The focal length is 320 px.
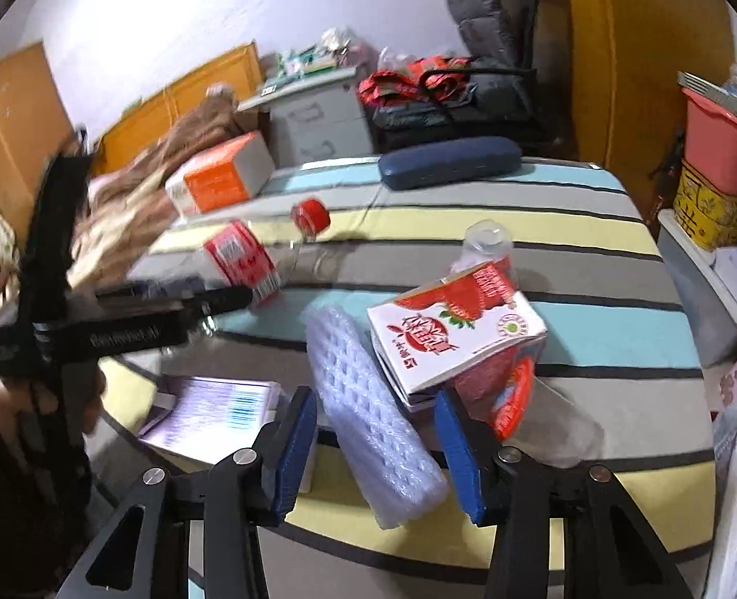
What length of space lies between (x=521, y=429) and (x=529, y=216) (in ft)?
0.575

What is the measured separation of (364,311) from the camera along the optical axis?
0.198 metres

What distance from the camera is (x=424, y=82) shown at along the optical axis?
0.581m

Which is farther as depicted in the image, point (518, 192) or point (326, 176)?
point (326, 176)

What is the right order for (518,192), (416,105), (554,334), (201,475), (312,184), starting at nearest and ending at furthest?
(201,475)
(554,334)
(518,192)
(312,184)
(416,105)

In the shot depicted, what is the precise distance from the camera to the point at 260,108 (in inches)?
32.74

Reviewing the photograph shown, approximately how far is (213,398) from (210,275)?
3.91 inches

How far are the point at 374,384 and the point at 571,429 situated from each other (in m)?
0.097

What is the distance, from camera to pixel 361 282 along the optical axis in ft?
0.711

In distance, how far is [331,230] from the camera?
0.890ft

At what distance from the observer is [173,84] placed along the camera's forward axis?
3.383 ft

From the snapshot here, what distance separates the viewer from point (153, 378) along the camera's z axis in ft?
0.655

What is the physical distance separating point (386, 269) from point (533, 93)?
2.383 feet

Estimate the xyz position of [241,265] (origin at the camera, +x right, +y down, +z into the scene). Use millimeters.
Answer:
(-80, -22, 189)

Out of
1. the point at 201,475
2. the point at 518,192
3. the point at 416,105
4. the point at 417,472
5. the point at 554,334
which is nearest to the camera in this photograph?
the point at 201,475

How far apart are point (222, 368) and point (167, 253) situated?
0.243 meters

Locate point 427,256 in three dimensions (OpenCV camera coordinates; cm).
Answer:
(4.1, -3.1, 22.0)

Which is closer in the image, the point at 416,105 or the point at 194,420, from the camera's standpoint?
the point at 194,420

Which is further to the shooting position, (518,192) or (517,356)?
(518,192)

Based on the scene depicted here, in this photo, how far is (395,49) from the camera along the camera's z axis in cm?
102.3

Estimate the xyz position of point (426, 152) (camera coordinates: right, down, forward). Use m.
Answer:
(0.056, -0.144, 0.284)

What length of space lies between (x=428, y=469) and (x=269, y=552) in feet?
0.294

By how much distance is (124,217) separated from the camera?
0.661 metres
